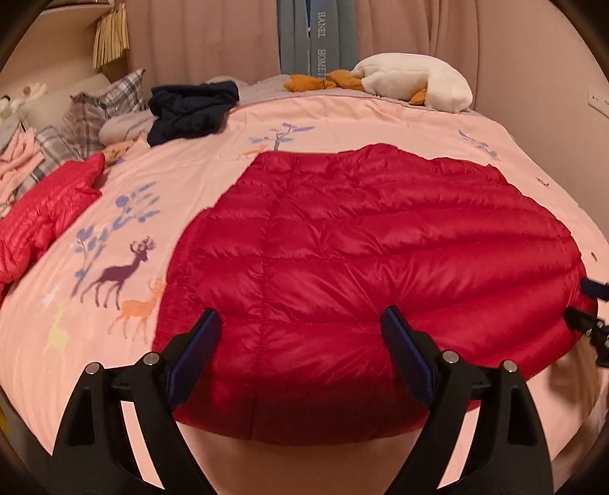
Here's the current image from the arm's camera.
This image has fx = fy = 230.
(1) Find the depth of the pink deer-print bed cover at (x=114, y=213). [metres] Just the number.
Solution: 0.319
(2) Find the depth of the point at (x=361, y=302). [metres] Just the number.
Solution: 0.108
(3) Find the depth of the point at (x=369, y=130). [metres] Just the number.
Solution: 0.535
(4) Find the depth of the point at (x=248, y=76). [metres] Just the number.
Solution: 1.111
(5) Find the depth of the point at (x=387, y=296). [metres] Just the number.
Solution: 0.108
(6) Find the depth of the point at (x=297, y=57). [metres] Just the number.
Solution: 1.025
